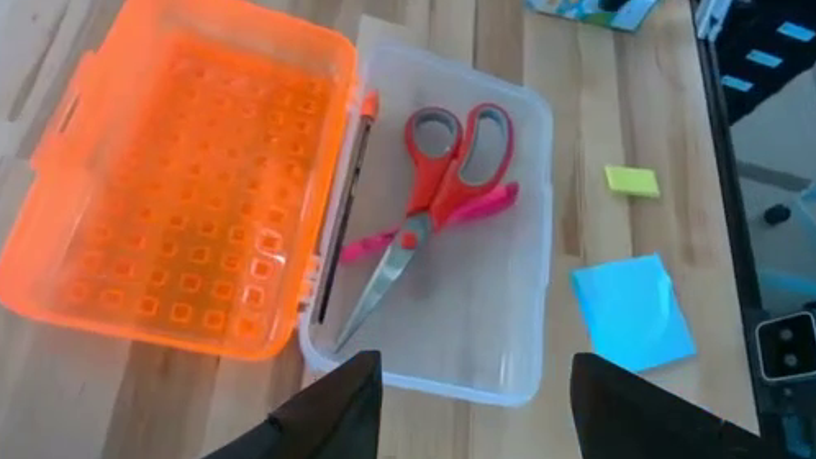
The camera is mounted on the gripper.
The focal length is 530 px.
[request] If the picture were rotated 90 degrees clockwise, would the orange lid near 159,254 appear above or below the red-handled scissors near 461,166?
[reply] Above
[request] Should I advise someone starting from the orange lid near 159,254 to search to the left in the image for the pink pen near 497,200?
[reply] No
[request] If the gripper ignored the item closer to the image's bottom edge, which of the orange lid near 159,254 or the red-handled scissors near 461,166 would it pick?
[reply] The red-handled scissors
